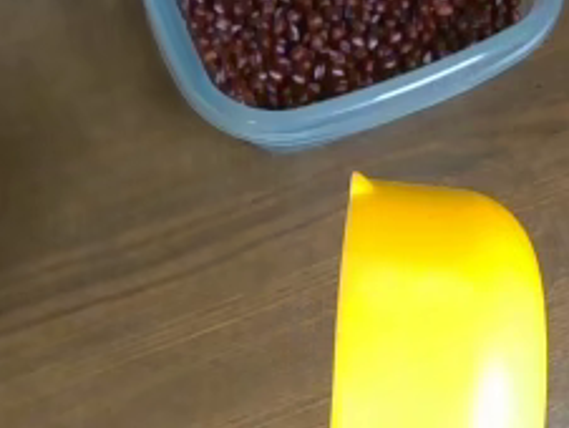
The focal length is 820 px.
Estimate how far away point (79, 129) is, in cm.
37.6
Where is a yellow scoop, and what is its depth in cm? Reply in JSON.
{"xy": [439, 399], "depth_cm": 9.5}
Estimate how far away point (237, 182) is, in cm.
37.3
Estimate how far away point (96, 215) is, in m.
0.367
